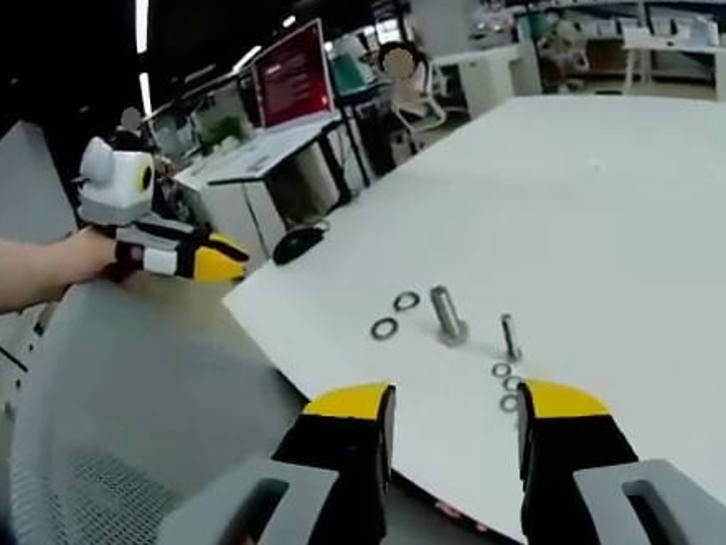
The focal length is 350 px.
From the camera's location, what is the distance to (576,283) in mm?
343

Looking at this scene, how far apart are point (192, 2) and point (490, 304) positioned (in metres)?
4.847

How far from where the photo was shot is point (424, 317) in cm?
40.8

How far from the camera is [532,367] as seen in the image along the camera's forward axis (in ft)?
0.962

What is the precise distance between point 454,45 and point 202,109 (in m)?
4.317

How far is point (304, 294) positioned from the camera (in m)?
0.554

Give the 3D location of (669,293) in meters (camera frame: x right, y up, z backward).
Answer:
(0.316, -0.033, -0.265)

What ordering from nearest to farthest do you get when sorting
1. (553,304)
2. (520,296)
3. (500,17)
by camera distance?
(553,304), (520,296), (500,17)

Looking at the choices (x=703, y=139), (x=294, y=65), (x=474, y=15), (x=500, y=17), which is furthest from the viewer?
(x=474, y=15)

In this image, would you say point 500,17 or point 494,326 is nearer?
point 494,326

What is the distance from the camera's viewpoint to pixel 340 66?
79.42 inches

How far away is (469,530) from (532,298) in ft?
0.847

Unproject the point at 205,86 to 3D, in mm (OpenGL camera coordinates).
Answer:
(-2725, 2813, -4682)

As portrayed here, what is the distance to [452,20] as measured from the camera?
461.4cm

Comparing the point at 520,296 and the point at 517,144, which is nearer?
the point at 520,296

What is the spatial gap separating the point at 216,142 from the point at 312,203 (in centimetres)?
173.1

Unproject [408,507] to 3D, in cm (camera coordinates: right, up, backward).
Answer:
(2.5, -19.5, -24.1)

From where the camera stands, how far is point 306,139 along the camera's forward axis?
719 mm

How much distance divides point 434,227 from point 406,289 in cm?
15.3

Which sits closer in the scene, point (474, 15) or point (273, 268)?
point (273, 268)

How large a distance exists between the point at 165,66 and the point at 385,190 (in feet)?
17.909

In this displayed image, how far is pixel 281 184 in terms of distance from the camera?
8.256 feet

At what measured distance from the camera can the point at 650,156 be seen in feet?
1.531
